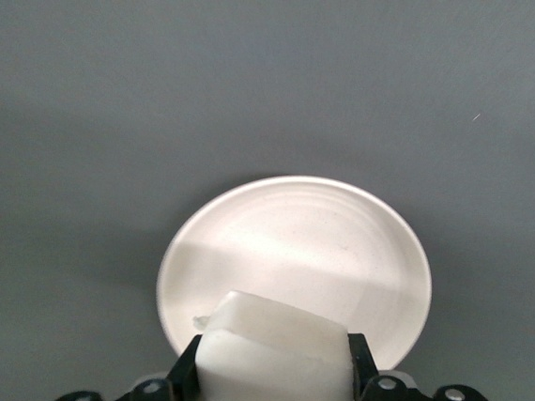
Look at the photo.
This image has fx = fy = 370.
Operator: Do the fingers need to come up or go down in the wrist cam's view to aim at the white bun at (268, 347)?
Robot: up
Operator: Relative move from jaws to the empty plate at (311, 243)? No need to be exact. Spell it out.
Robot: right: one inch, then up: two inches, then forward: four inches
